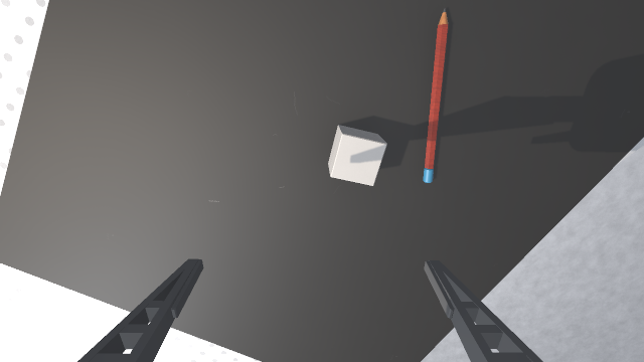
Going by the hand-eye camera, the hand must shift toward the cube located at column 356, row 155 up.
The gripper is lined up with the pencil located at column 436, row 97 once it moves 3.4 inches right and 2.0 inches up.
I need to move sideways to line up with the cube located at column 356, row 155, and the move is 1.1 inches right.
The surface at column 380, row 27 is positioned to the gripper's right.
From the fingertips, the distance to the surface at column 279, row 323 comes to 8.0 inches.
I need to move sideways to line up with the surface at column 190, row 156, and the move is 3.7 inches left.
